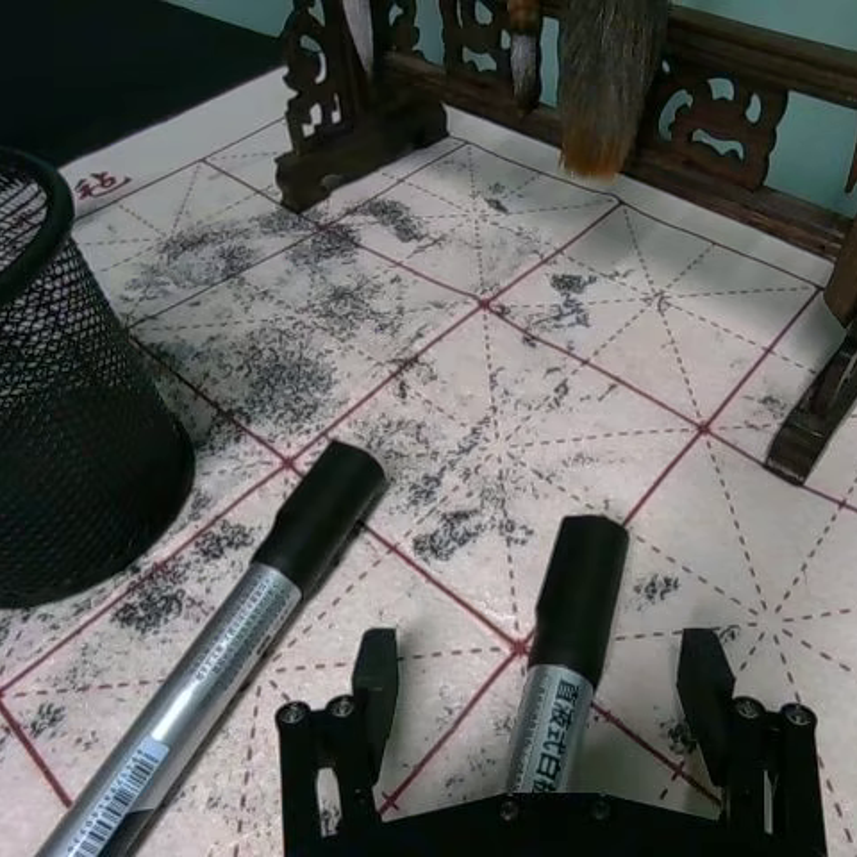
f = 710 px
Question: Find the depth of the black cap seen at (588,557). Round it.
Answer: 19 centimetres.

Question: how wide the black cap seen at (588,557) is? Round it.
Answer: 2 centimetres.

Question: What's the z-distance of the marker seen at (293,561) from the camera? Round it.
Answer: 19 centimetres.

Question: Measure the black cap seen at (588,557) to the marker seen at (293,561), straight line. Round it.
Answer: 8 centimetres.

